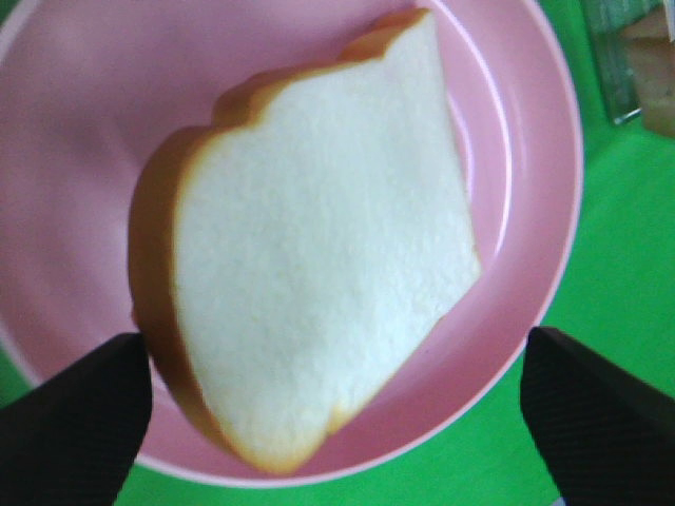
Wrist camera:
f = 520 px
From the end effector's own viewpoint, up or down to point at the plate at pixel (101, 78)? up
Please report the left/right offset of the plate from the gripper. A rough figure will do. 7 centimeters left
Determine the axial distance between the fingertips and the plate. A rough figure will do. approximately 6 centimeters
